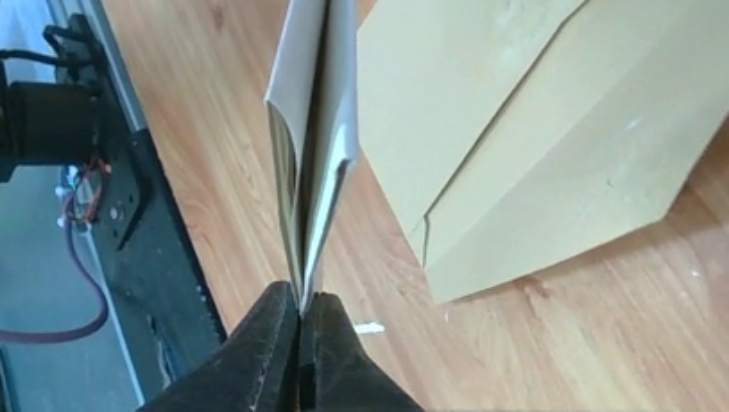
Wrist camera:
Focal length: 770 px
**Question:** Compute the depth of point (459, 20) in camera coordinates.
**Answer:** Approx. 303 mm

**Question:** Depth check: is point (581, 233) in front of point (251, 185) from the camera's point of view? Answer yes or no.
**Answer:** Yes

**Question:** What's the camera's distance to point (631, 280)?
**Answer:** Approx. 250 mm

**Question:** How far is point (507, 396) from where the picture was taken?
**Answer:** Approx. 290 mm

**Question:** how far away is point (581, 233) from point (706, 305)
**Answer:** Approx. 47 mm

